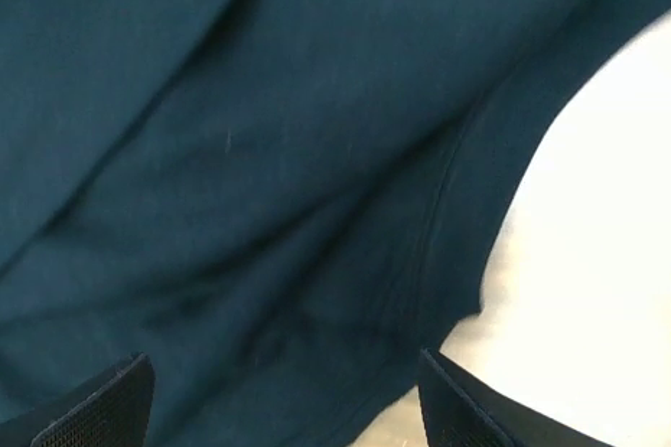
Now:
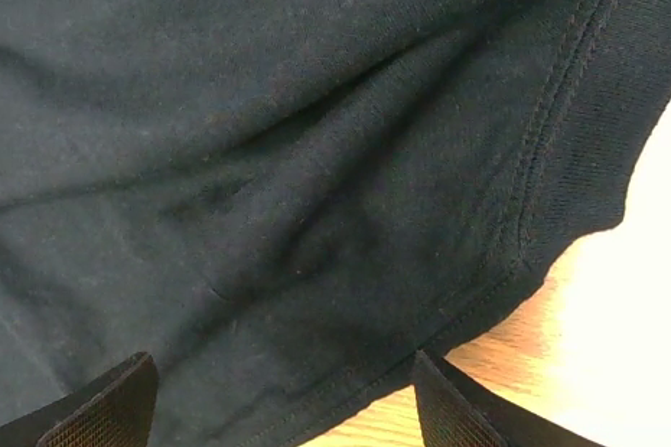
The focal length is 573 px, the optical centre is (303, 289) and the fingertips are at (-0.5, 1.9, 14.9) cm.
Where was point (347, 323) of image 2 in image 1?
[298, 399]
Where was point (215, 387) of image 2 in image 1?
out of view
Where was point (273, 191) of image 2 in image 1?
[234, 300]
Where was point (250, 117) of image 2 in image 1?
[214, 251]
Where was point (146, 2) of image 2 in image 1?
[134, 175]
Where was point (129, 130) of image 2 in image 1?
[118, 262]
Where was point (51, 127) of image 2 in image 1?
[56, 263]
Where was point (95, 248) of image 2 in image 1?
[86, 356]
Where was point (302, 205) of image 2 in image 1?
[257, 310]
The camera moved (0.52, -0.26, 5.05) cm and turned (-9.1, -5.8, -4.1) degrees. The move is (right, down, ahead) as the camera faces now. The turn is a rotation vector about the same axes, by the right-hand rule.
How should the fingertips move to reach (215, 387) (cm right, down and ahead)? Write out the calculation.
In image 1: out of view, so can't triangulate
Depth ≈ 20.0 cm
Right of the camera = (x − centre x) × depth ÷ focal length = (215 − 303) × 20.0 ÷ 573 = -3.1 cm
Down from the camera = (y − centre y) × depth ÷ focal length = (387 − 289) × 20.0 ÷ 573 = 3.4 cm
Offset = (right, down, depth) − fingertips = (-3.1, 3.4, 20.0) − (-0.5, 1.9, 14.9) = (-2.6, 1.5, 5.1) cm
If I closed now, would that point be between the fingertips? no
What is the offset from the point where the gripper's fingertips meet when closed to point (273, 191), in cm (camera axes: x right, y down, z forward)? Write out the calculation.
In image 1: (234, 300)
Lens distortion: small
Without the rotation = (234, 300) rotated by (9.1, 5.8, 4.1) degrees = (295, 206)
Disparity in x = 295 − 273 = 22 px
Pixels from centre = 295 − 303 = -8 px
Depth = (focal length × move right − pixels from centre × move ahead) ÷ disparity = (573 × 0.52 − (-8) × 5.05) ÷ 22 = (297.96 − (-40.4)) ÷ 22 = 338.36 ÷ 22 = 15.4 cm
Right of the camera = (x − centre x) × depth ÷ focal length = (273 − 303) × 15.4 ÷ 573 = -0.8 cm
Down from the camera = (y − centre y) × depth ÷ focal length = (191 − 289) × 15.4 ÷ 573 = -2.6 cm
Offset = (right, down, depth) − fingertips = (-0.8, -2.6, 15.4) − (-0.5, 1.9, 14.9) = (-0.3, -4.5, 0.5) cm
If I closed now, would that point be between the fingertips? no
